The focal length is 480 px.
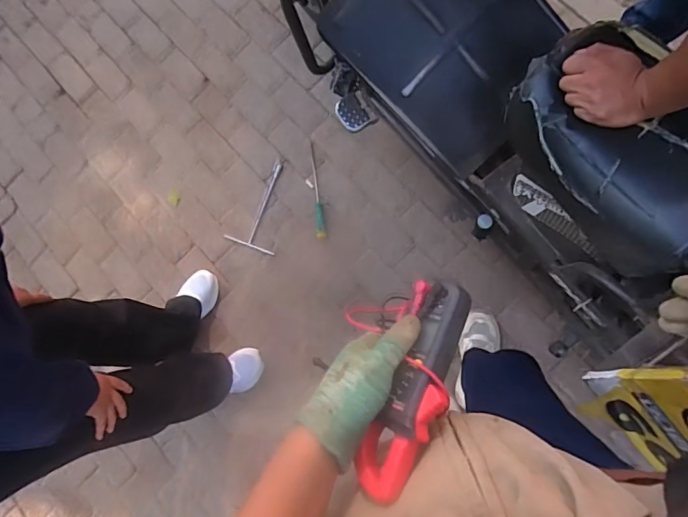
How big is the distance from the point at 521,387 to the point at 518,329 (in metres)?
0.377

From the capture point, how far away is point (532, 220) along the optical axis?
95.1 centimetres

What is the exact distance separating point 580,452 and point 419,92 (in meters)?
0.738

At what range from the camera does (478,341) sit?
130.4cm

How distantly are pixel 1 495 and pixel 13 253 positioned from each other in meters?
1.170

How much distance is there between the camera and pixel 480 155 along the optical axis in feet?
3.224

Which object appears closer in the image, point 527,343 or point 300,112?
point 527,343

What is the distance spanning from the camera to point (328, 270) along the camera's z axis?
1524mm

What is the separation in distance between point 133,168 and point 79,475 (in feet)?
3.384

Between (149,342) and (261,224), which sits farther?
(261,224)

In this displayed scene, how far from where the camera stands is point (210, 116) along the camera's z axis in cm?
159.0

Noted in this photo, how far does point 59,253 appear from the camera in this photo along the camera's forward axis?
166.4 centimetres

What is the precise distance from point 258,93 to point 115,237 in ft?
2.273

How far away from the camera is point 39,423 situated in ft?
2.262

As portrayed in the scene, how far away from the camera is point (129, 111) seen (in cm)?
165.3

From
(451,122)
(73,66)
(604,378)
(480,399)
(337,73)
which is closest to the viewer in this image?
(604,378)

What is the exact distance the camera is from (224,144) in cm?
156.9

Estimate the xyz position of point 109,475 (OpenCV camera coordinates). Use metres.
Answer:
(-0.761, 0.703, 1.547)

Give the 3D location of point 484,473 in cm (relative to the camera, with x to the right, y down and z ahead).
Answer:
(10.5, 16.0, 35.6)

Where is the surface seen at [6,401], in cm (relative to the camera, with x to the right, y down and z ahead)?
(-44.1, 18.7, 62.3)

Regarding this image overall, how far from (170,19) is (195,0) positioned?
0.368ft

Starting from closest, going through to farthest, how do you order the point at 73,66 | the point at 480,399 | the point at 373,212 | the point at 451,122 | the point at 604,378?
the point at 604,378 → the point at 451,122 → the point at 480,399 → the point at 373,212 → the point at 73,66

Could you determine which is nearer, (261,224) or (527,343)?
(527,343)
